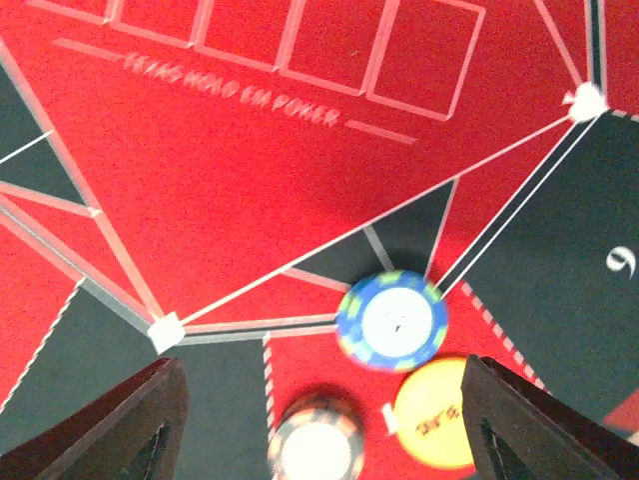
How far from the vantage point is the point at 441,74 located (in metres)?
0.16

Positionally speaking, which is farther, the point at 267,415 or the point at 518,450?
the point at 267,415

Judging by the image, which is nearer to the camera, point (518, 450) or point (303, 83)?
point (518, 450)

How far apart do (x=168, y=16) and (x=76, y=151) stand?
70 mm

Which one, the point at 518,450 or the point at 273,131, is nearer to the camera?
the point at 518,450

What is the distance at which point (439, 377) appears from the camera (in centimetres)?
16.7

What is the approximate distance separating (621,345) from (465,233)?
3.27 inches

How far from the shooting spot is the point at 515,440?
2.78 inches

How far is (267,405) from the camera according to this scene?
6.90 inches

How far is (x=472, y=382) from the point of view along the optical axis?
8.9 centimetres

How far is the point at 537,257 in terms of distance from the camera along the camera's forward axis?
0.16 meters

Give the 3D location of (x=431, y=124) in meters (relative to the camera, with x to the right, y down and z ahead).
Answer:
(0.047, -0.048, 0.161)

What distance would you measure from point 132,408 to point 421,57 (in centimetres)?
15.7

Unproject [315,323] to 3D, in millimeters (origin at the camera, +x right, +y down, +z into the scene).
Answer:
(-1, 37, 171)

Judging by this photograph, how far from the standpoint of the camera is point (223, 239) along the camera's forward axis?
16.9 centimetres

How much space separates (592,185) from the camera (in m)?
0.16

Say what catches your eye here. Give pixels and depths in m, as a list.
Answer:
- orange button disc [434,413]: 0.169 m
- brown-striped chip [317,439]: 0.161 m
- blue chip [391,322]: 0.156 m
